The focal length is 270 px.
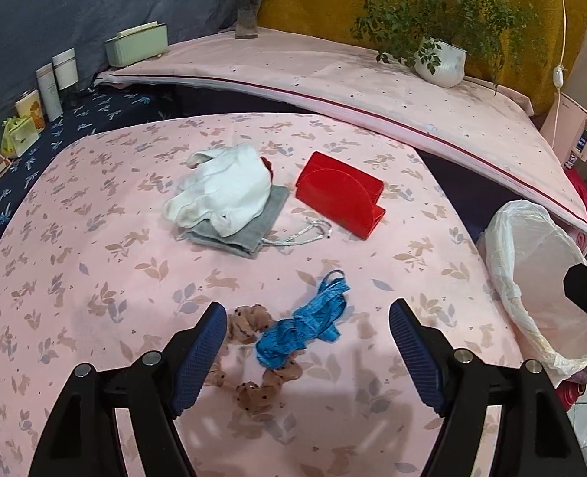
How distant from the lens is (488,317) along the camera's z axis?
0.196 metres

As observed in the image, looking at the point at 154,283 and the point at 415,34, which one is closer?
the point at 154,283

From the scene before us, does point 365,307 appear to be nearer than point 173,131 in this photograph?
Yes

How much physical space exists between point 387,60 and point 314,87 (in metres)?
0.342

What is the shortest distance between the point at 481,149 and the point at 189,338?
0.470 metres

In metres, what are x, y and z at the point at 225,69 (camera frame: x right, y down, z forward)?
(-0.146, -0.348, 0.460)

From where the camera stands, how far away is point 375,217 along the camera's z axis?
26.1 centimetres

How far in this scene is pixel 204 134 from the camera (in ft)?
1.186

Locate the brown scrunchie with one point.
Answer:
(252, 357)

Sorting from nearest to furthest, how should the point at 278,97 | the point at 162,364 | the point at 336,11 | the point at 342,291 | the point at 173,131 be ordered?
the point at 162,364 → the point at 342,291 → the point at 173,131 → the point at 278,97 → the point at 336,11

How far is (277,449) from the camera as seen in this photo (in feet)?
0.442

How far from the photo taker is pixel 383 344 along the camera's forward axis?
0.611 ft

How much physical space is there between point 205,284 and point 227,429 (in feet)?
0.386

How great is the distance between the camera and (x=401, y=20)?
465mm

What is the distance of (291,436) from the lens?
14.1 centimetres

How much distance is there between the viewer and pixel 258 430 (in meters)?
0.143

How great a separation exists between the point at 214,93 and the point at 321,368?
58.6 centimetres

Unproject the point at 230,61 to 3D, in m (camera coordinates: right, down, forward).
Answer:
(-0.163, -0.441, 0.550)
